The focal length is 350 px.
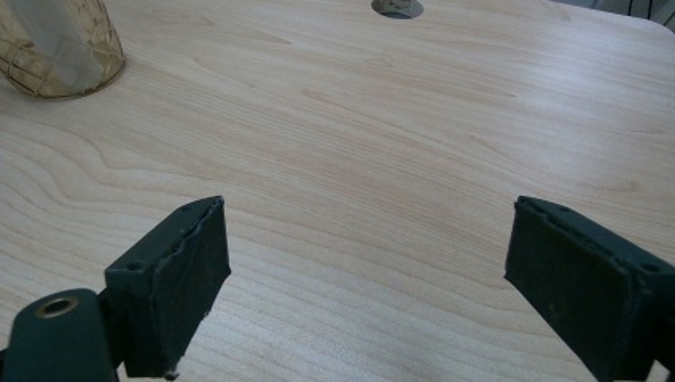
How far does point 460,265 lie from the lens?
0.166 meters

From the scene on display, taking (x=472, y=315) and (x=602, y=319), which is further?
(x=472, y=315)

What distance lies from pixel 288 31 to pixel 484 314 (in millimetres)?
257

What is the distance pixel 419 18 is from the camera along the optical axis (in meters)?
0.315

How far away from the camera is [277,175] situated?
0.639ft

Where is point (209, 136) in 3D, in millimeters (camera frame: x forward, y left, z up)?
(211, 78, 33)

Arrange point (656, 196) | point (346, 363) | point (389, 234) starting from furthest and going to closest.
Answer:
point (656, 196) → point (389, 234) → point (346, 363)

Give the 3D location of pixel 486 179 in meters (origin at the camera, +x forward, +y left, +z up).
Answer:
(0.200, -0.087, 0.007)

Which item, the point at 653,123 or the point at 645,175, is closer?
the point at 645,175

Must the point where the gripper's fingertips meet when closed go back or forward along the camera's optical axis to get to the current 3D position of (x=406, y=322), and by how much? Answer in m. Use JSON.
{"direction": "forward", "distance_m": 0.036}

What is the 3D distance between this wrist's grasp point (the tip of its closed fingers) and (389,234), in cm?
6.7

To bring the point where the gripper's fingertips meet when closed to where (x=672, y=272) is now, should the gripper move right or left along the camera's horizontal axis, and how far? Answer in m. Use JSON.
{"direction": "right", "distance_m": 0.049}

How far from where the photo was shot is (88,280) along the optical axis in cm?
15.3

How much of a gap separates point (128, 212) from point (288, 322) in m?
0.101

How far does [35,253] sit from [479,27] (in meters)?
0.353

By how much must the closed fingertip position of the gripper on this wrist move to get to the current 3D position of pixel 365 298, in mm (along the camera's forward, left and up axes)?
(42, -4, -41)

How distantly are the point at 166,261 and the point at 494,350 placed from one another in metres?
0.135

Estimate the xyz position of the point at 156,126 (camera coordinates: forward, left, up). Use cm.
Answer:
(21.4, 11.2, 4.0)

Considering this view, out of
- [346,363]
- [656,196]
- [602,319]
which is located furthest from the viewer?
[656,196]

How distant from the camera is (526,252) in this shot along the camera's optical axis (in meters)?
0.087

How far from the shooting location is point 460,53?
0.281 m

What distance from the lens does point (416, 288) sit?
15.8 centimetres

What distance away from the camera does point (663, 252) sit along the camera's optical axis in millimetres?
175

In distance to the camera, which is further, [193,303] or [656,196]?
[656,196]

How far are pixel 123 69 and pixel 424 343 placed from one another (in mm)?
266

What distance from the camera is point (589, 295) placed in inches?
2.71

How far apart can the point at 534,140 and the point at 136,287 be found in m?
0.234
